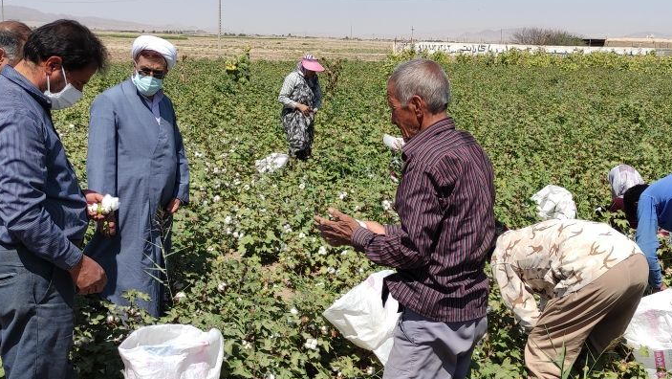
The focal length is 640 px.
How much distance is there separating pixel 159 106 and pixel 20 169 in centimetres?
137

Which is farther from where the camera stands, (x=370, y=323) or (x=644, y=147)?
(x=644, y=147)

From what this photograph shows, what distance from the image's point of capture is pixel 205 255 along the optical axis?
4301 millimetres

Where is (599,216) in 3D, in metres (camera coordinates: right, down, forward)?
(2.28, 0.23, 5.53)

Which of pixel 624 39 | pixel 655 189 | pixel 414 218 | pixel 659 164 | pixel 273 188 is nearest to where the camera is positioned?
pixel 414 218

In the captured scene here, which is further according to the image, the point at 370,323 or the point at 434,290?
the point at 370,323

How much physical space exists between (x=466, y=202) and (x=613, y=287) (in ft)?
3.94

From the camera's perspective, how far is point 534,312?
3105 mm

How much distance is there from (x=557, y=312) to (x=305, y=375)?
120 centimetres

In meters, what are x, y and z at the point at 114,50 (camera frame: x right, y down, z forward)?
(-16.56, -10.40, 47.42)

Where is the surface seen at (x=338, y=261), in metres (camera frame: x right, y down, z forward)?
(0.02, 0.49, 4.37)

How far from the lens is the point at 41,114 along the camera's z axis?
2173 millimetres

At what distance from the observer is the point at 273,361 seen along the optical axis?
2.84 meters

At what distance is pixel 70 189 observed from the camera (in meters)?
2.30

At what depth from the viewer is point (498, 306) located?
366cm

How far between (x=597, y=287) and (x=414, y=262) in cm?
120

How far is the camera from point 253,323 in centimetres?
299

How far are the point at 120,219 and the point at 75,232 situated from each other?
3.13ft

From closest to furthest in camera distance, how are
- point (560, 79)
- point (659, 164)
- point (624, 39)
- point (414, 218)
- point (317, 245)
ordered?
1. point (414, 218)
2. point (317, 245)
3. point (659, 164)
4. point (560, 79)
5. point (624, 39)

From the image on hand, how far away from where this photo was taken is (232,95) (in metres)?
13.9

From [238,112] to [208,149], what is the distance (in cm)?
366

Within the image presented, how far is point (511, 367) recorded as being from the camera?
2970 millimetres

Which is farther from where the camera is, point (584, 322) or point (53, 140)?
point (584, 322)
